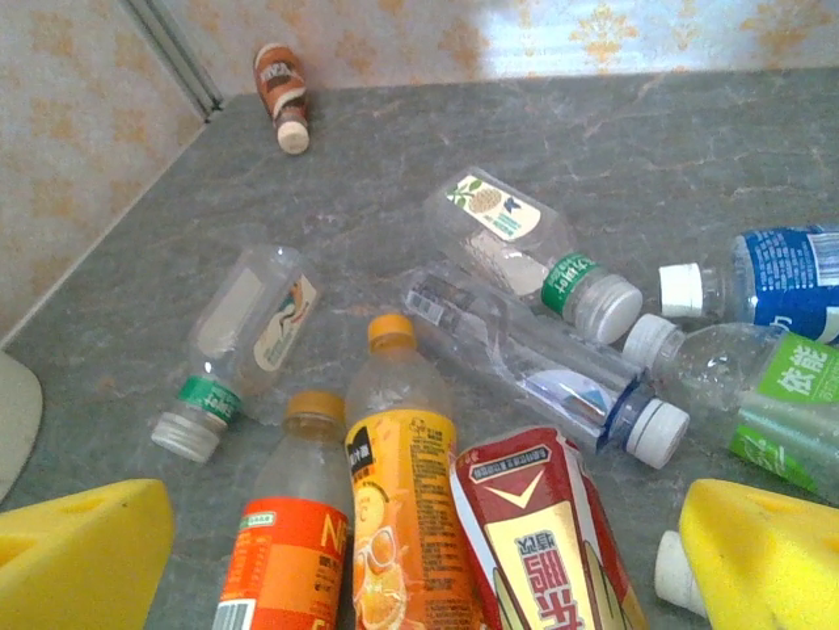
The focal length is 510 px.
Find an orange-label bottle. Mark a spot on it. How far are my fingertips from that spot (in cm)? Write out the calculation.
Where the fingertips would meet: pixel (426, 503), depth ≈ 9.3 cm
Orange-label bottle: pixel (286, 563), depth ≈ 24.5 cm
Ahead = object depth - fingertip depth = 24.5 - 9.3 = 15.2 cm
Right of the fingertips ≈ -6.7 cm
Down from the fingertips ≈ 8.7 cm
Total distance = √(ahead² + right² + down²) = √(15.2² + (-6.7)² + 8.7²) = 18.8 cm
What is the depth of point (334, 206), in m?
0.496
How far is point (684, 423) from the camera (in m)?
0.249
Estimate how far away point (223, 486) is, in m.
0.348
